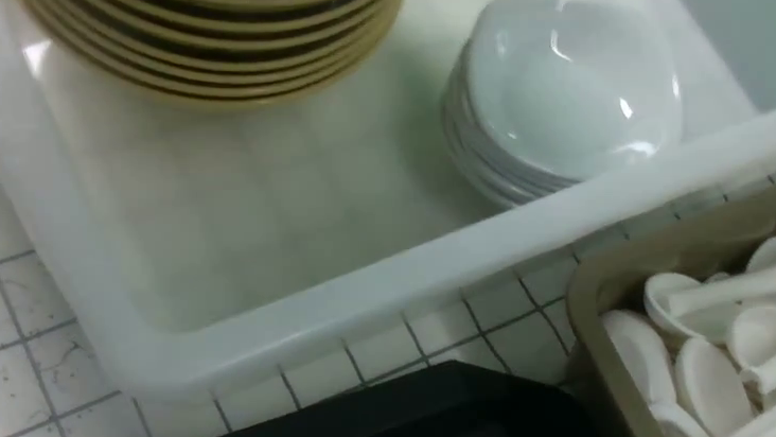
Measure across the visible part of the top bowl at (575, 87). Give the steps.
Physical size ≈ 12.5 cm
Edges: (468, 86), (679, 86)
Size in pixels = 679 - 468 = 211 px
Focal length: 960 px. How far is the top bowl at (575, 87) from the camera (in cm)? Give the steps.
Depth = focal length * physical size / size in pixels = 960 * 12.5 / 211 = 56.9 cm
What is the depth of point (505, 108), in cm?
53.7
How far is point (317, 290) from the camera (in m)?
0.40
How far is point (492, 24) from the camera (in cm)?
55.6
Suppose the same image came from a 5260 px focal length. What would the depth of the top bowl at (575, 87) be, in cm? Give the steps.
Depth = focal length * physical size / size in pixels = 5260 * 12.5 / 211 = 311.6 cm
